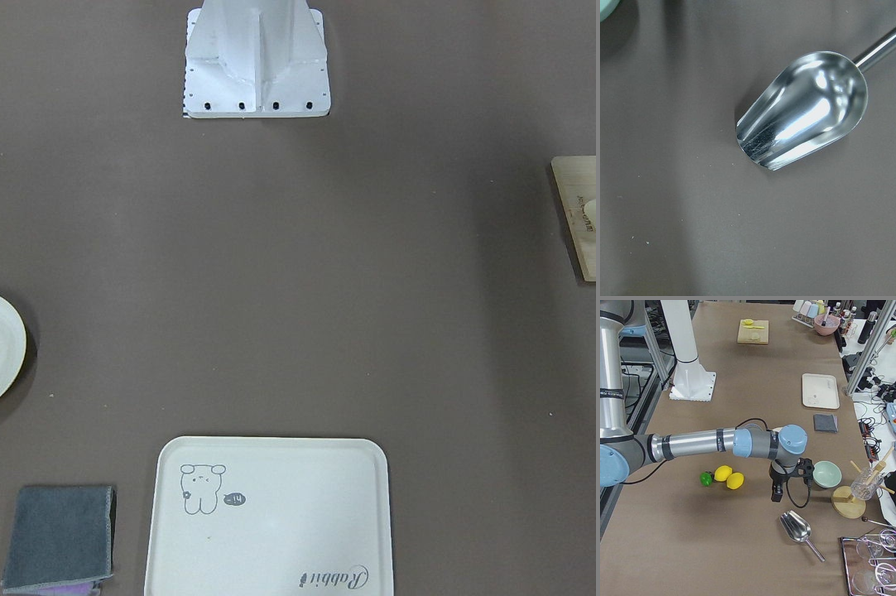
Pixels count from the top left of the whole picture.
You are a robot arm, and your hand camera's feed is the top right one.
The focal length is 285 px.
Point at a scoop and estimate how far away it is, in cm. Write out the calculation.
Location: (803, 111)
Edges: (812, 52), (852, 130)
Span in the image = √((852 - 812)² + (130 - 52)²) = 88 px
Actual span ≈ 9.3 cm
Distance from the camera = focal length × actual span / span in the image = 285 × 9.3 / 88 = 30.1 cm
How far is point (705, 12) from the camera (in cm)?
33.4
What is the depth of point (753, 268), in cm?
35.5
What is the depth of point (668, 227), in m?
0.35
